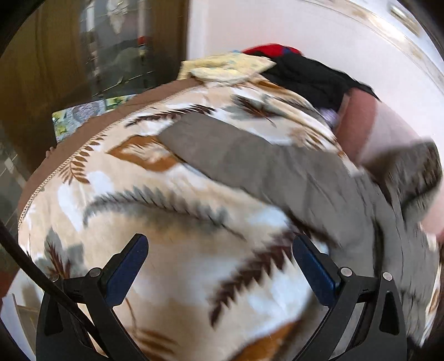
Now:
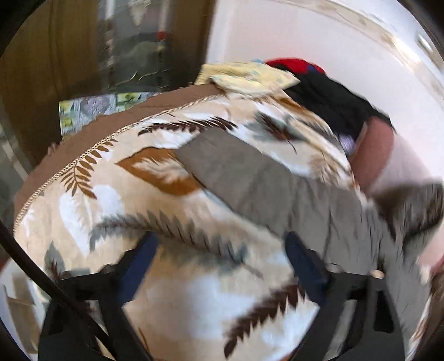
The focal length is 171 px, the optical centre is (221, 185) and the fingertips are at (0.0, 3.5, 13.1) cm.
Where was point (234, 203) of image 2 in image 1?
[211, 171]
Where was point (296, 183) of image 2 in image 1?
[274, 152]
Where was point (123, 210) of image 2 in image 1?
[112, 189]
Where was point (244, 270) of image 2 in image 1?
[225, 232]
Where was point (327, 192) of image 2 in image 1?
[307, 158]
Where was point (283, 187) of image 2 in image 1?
[260, 155]
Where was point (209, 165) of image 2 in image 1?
[188, 143]
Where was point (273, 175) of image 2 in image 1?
[249, 146]
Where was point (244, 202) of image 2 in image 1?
[221, 170]
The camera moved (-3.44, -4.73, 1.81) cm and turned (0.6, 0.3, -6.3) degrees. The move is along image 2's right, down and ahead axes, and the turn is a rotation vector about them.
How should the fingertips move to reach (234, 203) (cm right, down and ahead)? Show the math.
In image 1: (211, 171)
Lens distortion: small
Without the rotation = (211, 171) rotated by (-0.6, -0.3, 6.3) degrees = (212, 172)
Disparity in y = 172 - 203 = -31 px
Pixels from centre = 172 - 185 = -13 px
Depth = (focal length · move down - pixels from centre · move ahead) / disparity = (171 · (-4.73) - (-13) · 1.81) / (-31) = (-808.83 - (-23.53)) / (-31) = -785.3 / (-31) = 25.3 cm
Right of the camera = (x - centre x) · depth / focal length = (234 - 221) · 25.3 / 171 = 1.9 cm
Down from the camera = (y - centre y) · depth / focal length = (203 - 185) · 25.3 / 171 = 2.7 cm
Offset = (right, down, depth) - fingertips = (1.9, 2.7, 25.3) - (0.0, 3.5, 13.1) = (1.9, -0.8, 12.2) cm
Between the fingers? no
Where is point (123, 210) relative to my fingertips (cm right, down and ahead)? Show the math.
In image 1: (112, 189)
Lens distortion: too large to triangulate
Depth ≈ 22.0 cm
Right of the camera ≈ -14.3 cm
Down from the camera ≈ 3.7 cm
Offset = (right, down, depth) - fingertips = (-14.3, 3.7, 22.0) - (0.0, 3.5, 13.1) = (-14.3, 0.2, 8.9) cm
Between the fingers? no
